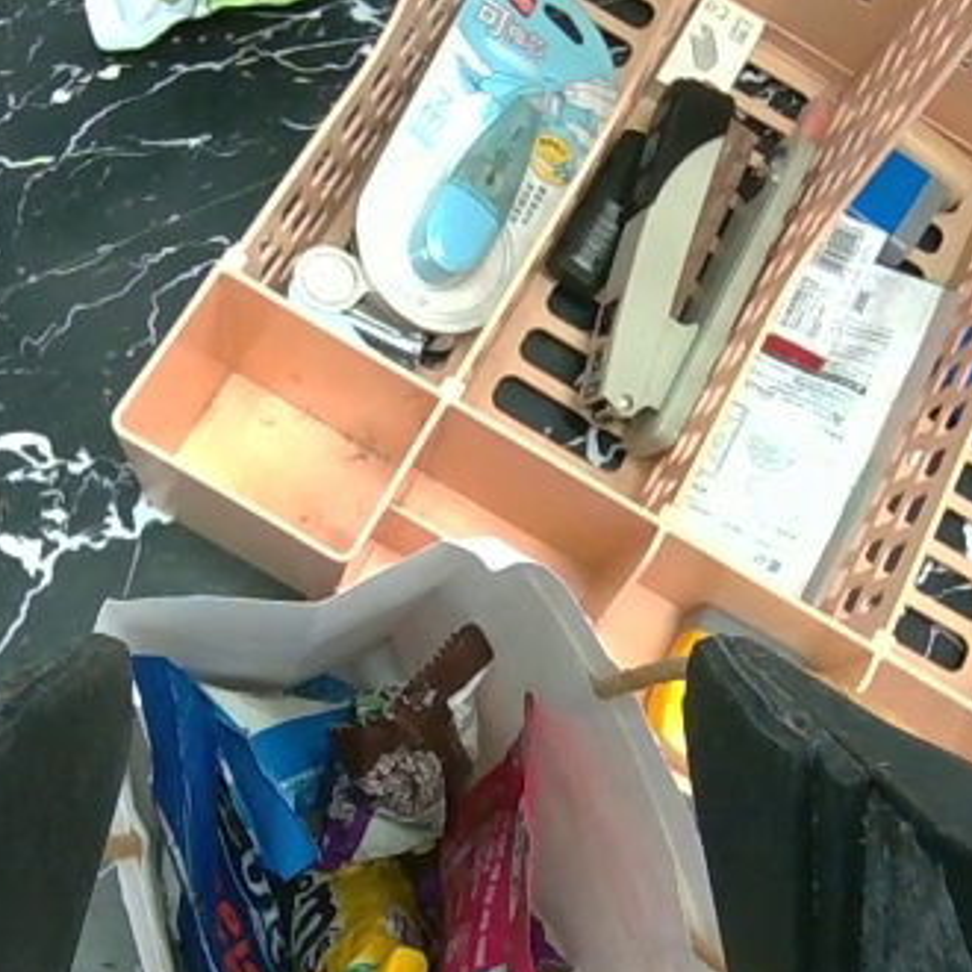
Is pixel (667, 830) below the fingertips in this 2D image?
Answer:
yes
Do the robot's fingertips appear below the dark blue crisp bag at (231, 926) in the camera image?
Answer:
no
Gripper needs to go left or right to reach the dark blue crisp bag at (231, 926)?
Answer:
left
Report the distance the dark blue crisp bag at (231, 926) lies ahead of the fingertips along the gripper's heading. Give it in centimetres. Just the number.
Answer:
1.3
